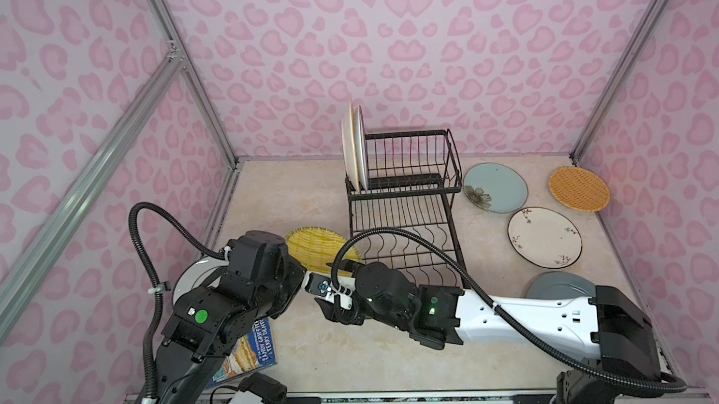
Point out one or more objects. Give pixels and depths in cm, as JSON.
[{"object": "white plate orange sunburst", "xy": [363, 166], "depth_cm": 92.7}, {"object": "star plate yellow rim", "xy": [348, 128], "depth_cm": 72.5}, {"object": "white plate small drawings", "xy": [542, 236], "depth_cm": 102.4}, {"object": "orange woven tray", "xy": [580, 189], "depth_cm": 112.7}, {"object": "aluminium frame left diagonal", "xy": [30, 269], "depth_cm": 53.6}, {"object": "pale blue flower plate", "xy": [497, 188], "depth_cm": 113.2}]
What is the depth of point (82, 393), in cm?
66.3
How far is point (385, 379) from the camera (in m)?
0.798
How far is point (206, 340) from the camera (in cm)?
41.9
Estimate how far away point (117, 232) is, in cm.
76.0
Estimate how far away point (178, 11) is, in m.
0.887
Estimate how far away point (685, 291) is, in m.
0.836
